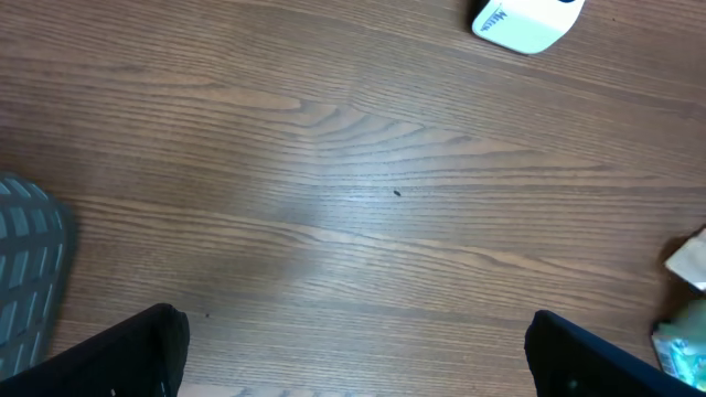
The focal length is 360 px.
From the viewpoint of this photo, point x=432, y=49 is 38 centimetres away.
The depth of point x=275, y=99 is 35 centimetres.
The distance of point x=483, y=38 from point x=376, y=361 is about 36 centimetres.
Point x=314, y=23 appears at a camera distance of 36 centimetres.
